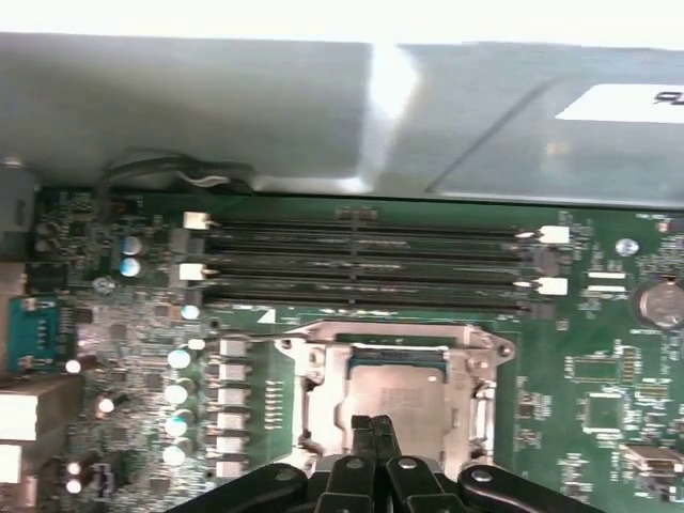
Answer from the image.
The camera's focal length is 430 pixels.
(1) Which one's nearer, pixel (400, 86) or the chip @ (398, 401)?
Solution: Pixel (400, 86)
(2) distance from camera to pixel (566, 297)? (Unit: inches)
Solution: 7.2 inches
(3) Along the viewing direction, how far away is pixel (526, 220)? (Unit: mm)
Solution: 182 millimetres
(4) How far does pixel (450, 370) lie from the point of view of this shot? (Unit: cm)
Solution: 17.6 centimetres
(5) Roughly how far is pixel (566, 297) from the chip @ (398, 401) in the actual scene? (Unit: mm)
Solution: 86 millimetres
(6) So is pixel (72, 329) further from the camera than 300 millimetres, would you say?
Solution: No
